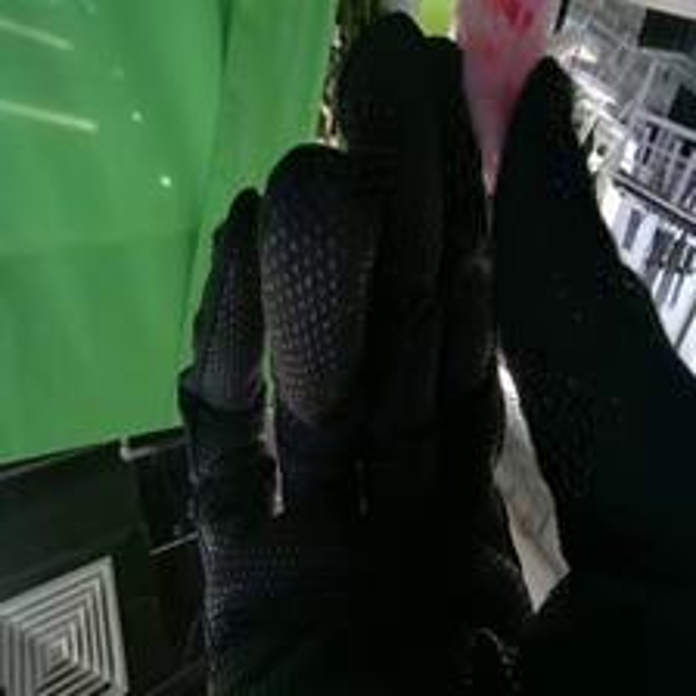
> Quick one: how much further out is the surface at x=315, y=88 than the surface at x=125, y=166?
0.205 m, approximately.
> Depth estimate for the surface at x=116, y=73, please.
0.884 m.
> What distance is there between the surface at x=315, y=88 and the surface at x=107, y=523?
About 1.769 m, straight-line.
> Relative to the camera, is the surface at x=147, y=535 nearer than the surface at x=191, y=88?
no
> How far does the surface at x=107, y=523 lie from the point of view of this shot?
Maybe 1.916 m.
